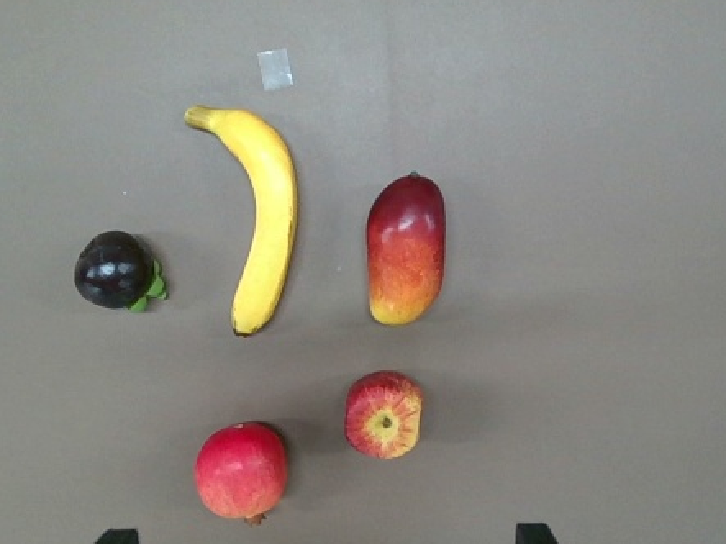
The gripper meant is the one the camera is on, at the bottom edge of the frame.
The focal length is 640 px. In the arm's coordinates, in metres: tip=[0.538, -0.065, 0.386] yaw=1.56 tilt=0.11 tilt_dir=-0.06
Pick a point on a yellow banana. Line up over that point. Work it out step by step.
Yellow banana: pixel (256, 145)
Where the gripper would land: (362, 284)
Gap right in the picture ≈ -0.081 m
Gap up in the picture ≈ 0.117 m
Picture right, in the arm's axes = (cos(yaw), sin(yaw)) = (cos(1.56), sin(1.56)) = (0.011, 1.000)
Picture up, in the arm's axes = (-sin(yaw), cos(yaw)) = (-1.000, 0.011)
Move = gap right × picture right + gap up × picture up = -0.081 × (0.011, 1.000) + 0.117 × (-1.000, 0.011) = (-0.118, -0.080) m
Goal = tip + move = (0.538, -0.065) + (-0.118, -0.080) = (0.420, -0.145) m
Length of the move = √((-0.118)² + (-0.080)²) = 0.143 m
Lined up before the move (within 0.02 m)? 0.143 ≥ 0.02, so no
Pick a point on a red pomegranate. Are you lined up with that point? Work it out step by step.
Red pomegranate: pixel (241, 464)
Where the gripper would land: (362, 284)
Gap right in the picture ≈ -0.099 m
Gap up in the picture ≈ -0.134 m
Picture right, in the arm's axes = (cos(yaw), sin(yaw)) = (cos(1.56), sin(1.56)) = (0.011, 1.000)
Picture up, in the arm's axes = (-sin(yaw), cos(yaw)) = (-1.000, 0.011)
Move = gap right × picture right + gap up × picture up = -0.099 × (0.011, 1.000) + (-0.134) × (-1.000, 0.011) = (0.133, -0.100) m
Goal = tip + move = (0.538, -0.065) + (0.133, -0.100) = (0.671, -0.165) m
Length of the move = √(0.133² + (-0.100)²) = 0.166 m
Lined up (within 0.02 m)? 0.166 ≥ 0.02, so no
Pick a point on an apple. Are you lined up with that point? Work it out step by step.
Apple: pixel (384, 400)
Where the gripper would land: (362, 284)
Gap right in the picture ≈ 0.017 m
Gap up in the picture ≈ -0.087 m
Picture right, in the arm's axes = (cos(yaw), sin(yaw)) = (cos(1.56), sin(1.56)) = (0.011, 1.000)
Picture up, in the arm's axes = (-sin(yaw), cos(yaw)) = (-1.000, 0.011)
Move = gap right × picture right + gap up × picture up = 0.017 × (0.011, 1.000) + (-0.087) × (-1.000, 0.011) = (0.087, 0.016) m
Goal = tip + move = (0.538, -0.065) + (0.087, 0.016) = (0.625, -0.049) m
Length of the move = √(0.087² + 0.016²) = 0.088 m
Lined up (within 0.02 m)? 0.088 ≥ 0.02, so no
